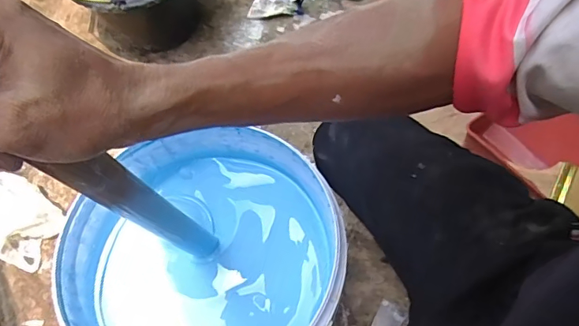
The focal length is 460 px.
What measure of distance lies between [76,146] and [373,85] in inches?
7.20

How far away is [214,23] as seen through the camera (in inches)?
45.39

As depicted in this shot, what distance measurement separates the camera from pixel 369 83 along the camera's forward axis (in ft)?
1.001

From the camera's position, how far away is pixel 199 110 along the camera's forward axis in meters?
0.266

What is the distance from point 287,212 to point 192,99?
1.183ft

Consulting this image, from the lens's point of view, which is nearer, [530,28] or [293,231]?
[530,28]

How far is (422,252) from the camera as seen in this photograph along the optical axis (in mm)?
559

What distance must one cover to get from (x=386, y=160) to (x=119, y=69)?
41.7 centimetres

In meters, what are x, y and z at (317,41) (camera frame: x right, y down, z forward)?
(0.018, -0.077, 0.294)

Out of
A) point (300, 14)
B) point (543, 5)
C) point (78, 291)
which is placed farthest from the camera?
point (300, 14)

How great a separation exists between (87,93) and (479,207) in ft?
1.519

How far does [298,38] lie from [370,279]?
0.615 meters

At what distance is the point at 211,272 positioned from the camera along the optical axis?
553 millimetres

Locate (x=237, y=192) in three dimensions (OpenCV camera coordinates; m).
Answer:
(-0.068, 0.039, 0.614)

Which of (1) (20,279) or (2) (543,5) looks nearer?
(2) (543,5)

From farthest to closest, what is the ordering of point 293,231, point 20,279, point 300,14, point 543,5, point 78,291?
1. point 300,14
2. point 20,279
3. point 293,231
4. point 78,291
5. point 543,5

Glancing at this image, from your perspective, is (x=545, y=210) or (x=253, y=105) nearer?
(x=253, y=105)

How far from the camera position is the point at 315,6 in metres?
1.146

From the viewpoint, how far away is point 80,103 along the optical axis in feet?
0.729

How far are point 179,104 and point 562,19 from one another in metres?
0.227

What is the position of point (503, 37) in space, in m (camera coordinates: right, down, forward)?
(0.132, -0.077, 0.281)

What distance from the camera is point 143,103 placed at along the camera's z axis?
9.58 inches

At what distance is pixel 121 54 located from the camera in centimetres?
114.3
